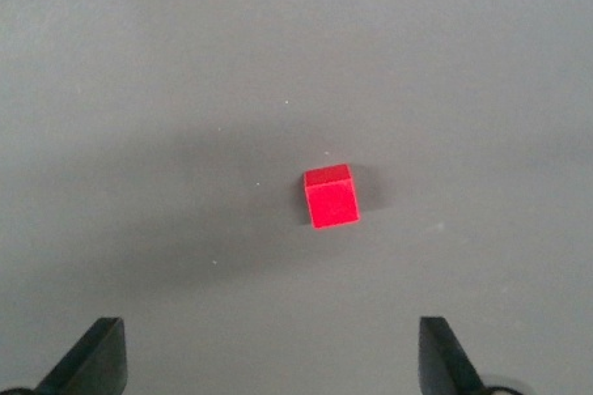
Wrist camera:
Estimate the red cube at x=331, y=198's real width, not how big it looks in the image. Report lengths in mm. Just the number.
37
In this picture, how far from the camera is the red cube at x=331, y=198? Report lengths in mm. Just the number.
377
